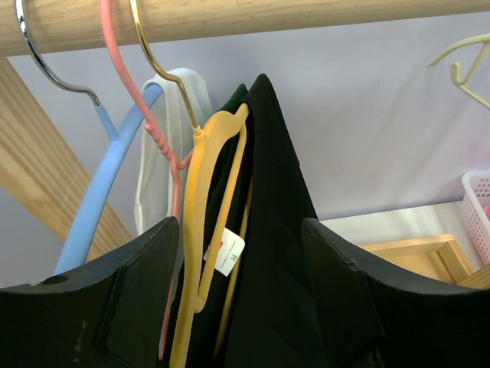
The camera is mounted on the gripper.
[request] How far are the tips of the gripper jaws from the white garment near (155, 185)? I need it in centimeters.
[reply] 11.2 cm.
[request] How far does the metal hook near (23, 27) sit to either side of the jaws? I need it in centimeters.
[reply] 7.8 cm left.
[request] How far is the fingertip position from the wooden rod near (66, 24)? I need it in centimeters.
[reply] 10.9 cm.
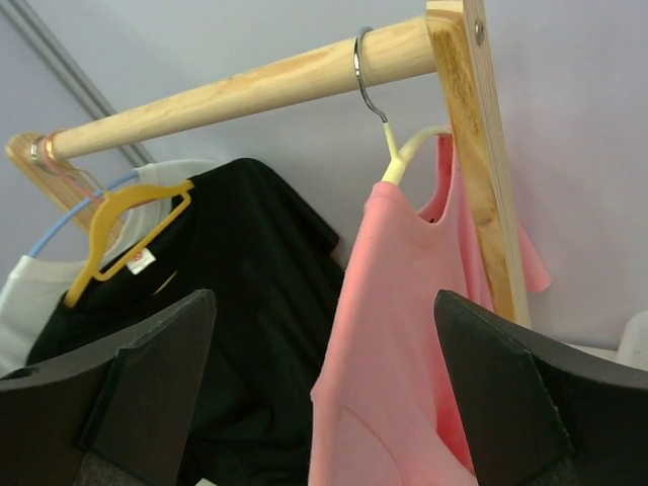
[request] How far are the tips of the gripper jaws from the pink t-shirt near (388, 429)? I need it in centimeters.
[reply] 11.5 cm.
[request] How far does the black t-shirt near (248, 242) sit to either side of the jaws? I need it in centimeters.
[reply] 11.3 cm left.
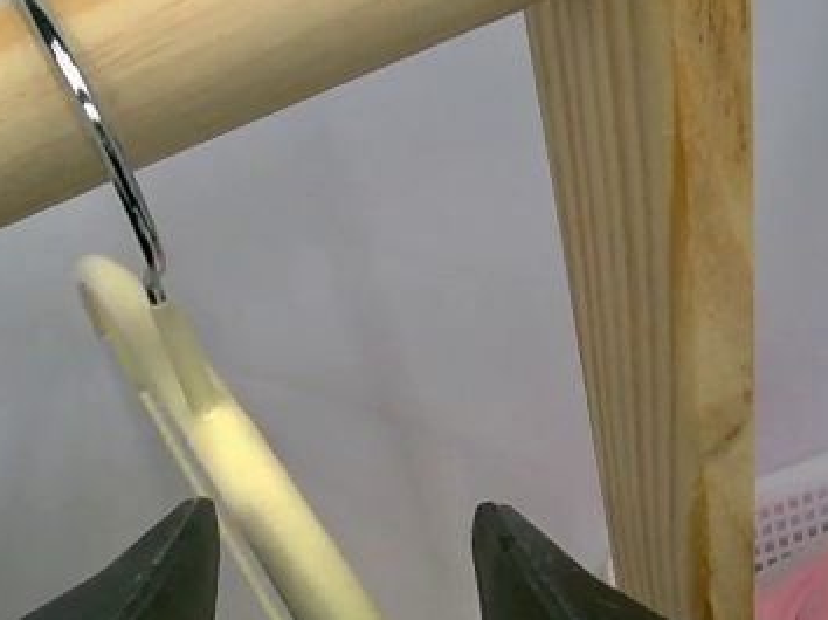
[request] How far are the tips of the gripper jaws from the wooden rod near (646, 50)? I need it in centimeters.
[reply] 8.7 cm.
